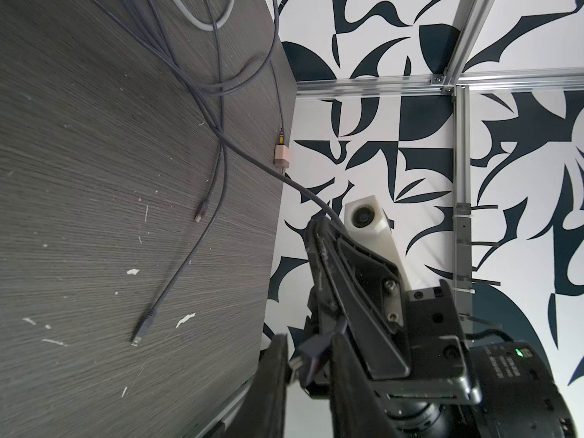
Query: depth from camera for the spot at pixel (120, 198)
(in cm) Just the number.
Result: 24.2
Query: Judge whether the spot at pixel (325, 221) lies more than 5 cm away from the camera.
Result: yes
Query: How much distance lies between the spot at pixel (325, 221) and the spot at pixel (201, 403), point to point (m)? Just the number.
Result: 0.411
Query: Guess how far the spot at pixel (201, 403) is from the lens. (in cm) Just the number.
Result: 39.9
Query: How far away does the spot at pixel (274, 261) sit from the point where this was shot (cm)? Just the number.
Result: 70.7
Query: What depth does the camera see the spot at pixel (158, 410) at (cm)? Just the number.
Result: 31.4
